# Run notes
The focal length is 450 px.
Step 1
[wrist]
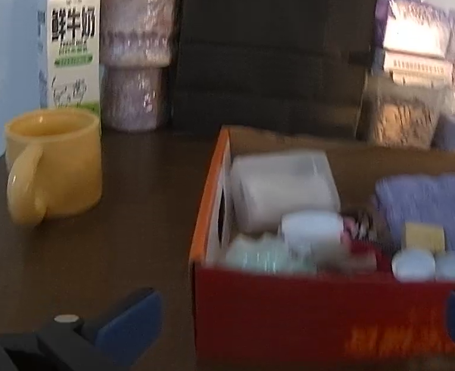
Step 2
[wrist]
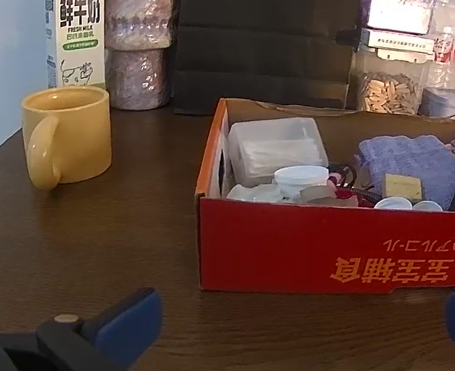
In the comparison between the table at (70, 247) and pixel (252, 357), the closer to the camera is pixel (252, 357).
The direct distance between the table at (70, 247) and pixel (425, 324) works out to 27 centimetres.
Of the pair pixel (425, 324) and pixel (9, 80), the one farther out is pixel (9, 80).
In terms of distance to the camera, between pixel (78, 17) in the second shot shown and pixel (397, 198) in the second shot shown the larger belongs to pixel (78, 17) in the second shot shown.
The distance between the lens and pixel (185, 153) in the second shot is 52 centimetres.
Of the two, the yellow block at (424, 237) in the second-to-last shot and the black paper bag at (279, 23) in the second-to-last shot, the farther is the black paper bag.
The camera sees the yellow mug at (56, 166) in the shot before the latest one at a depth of 37 centimetres.
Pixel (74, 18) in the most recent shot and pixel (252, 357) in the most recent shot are 49 centimetres apart.
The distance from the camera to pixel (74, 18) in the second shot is 55 centimetres.
